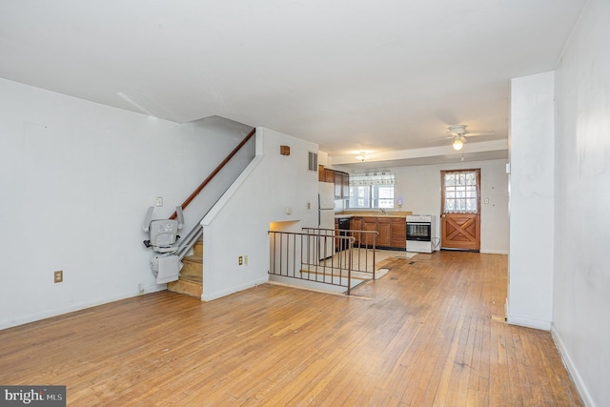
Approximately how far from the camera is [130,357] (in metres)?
2.44

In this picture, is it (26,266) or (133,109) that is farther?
(133,109)

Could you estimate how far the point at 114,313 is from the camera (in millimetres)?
3418

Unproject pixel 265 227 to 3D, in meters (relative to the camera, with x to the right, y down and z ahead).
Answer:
(-0.63, 0.38, 4.92)

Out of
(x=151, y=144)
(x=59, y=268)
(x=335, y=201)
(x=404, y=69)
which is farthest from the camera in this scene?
(x=335, y=201)

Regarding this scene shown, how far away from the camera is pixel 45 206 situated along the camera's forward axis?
3229 mm

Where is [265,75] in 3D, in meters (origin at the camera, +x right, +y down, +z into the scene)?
(-0.37, -1.19, 2.89)

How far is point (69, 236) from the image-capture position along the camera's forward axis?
3408 millimetres

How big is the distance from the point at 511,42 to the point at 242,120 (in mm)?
3262

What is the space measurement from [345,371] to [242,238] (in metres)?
2.63

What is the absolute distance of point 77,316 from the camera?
3.29 metres

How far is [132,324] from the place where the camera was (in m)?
3.11

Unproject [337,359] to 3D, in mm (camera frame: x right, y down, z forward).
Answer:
(255, 1214, 2406)

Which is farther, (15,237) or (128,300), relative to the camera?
(128,300)

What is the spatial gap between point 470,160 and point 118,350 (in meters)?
7.68

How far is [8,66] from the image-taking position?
2.68 metres

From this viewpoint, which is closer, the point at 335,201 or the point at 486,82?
the point at 486,82

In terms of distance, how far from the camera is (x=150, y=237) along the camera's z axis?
4.07 metres

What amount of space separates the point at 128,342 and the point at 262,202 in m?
2.62

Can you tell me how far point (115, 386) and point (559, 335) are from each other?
3390mm

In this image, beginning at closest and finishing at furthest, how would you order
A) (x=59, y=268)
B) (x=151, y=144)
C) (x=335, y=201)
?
(x=59, y=268), (x=151, y=144), (x=335, y=201)

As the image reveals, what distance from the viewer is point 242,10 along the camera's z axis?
1891 millimetres

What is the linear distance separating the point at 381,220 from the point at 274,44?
653 centimetres
